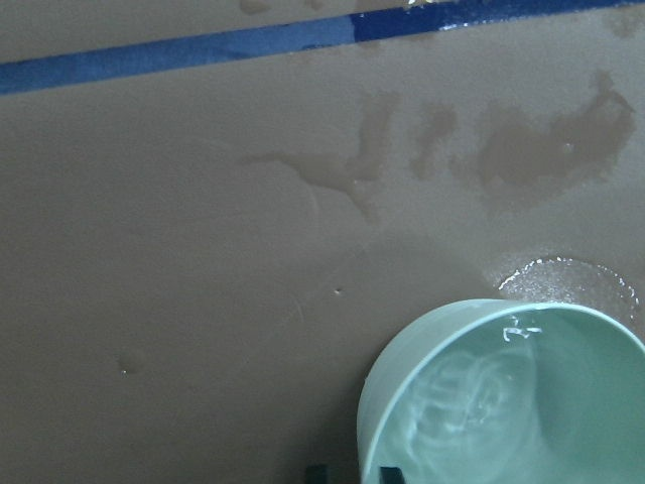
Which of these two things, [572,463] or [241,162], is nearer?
[241,162]

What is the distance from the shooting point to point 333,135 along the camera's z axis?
0.17 m

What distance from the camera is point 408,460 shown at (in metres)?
0.19

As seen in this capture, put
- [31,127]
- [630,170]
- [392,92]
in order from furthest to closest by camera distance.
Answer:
[630,170] → [392,92] → [31,127]

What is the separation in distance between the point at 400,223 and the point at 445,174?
0.03m

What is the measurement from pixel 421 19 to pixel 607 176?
0.10m

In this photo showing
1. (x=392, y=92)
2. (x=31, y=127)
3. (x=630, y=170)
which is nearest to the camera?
(x=31, y=127)

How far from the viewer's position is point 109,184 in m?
0.16

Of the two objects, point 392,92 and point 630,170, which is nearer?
point 392,92

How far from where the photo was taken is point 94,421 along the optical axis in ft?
0.56

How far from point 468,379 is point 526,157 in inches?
3.67

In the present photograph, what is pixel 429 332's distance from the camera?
182 mm

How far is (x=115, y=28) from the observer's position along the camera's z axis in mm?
153

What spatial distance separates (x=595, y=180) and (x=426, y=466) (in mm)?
139

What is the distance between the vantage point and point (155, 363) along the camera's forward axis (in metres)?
0.17

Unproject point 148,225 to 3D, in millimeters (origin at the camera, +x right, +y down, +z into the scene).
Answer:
(-61, -7, 165)

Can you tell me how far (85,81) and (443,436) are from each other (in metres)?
0.19

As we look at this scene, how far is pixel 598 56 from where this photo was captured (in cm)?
19.1

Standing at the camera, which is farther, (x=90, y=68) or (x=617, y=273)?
(x=617, y=273)

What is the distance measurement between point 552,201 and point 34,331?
20.5 centimetres

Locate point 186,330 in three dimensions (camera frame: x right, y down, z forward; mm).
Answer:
(-50, 32, 173)

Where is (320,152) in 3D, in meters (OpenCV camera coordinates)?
(-0.001, -0.034, 0.174)

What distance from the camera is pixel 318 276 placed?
0.18 meters
